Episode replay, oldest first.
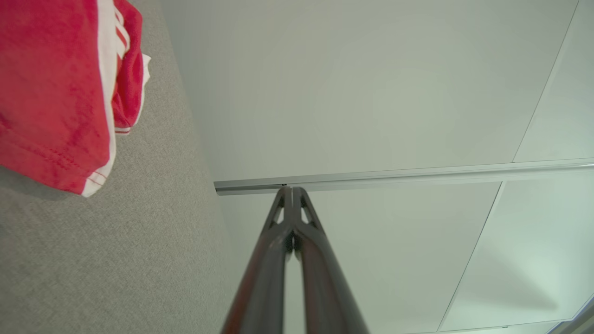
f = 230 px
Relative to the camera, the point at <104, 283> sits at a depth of 6.3 in.
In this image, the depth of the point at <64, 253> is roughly 5.3 in.
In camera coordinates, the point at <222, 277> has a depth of 14.9 in.
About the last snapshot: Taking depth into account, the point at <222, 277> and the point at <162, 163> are 9.3 in apart.
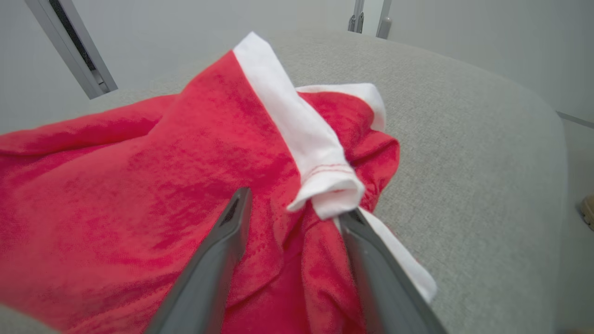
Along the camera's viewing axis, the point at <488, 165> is 7.2 in out.
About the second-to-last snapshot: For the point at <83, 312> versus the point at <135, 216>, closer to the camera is the point at <83, 312>.
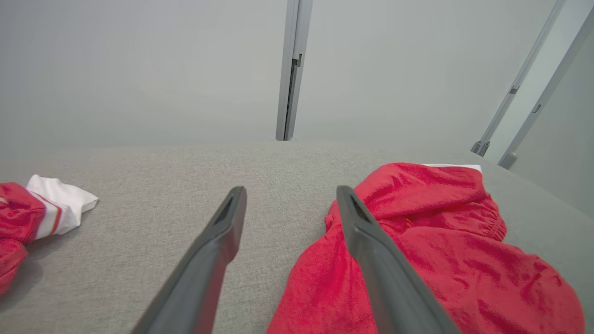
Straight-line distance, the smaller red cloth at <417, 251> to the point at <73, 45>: 25.3 in.
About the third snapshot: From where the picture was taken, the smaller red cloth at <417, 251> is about 7.8 in away.
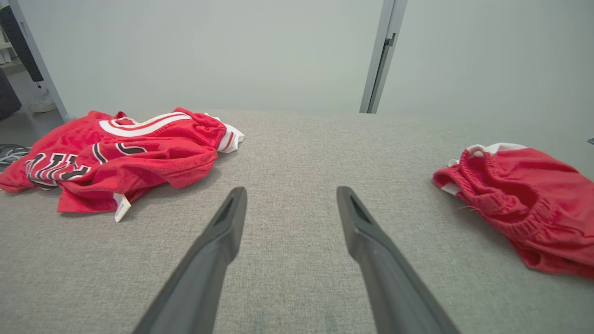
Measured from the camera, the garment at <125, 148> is 8.6 in away.
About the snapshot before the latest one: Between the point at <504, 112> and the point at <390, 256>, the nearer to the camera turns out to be the point at <390, 256>.
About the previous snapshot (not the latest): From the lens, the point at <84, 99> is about 18.1 in away.
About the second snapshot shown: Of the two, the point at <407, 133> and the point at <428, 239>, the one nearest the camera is the point at <428, 239>.
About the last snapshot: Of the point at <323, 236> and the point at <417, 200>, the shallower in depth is the point at <323, 236>.
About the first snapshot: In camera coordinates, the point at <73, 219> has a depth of 5.6 in.
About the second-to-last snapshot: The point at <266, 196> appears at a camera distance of 10.4 in.
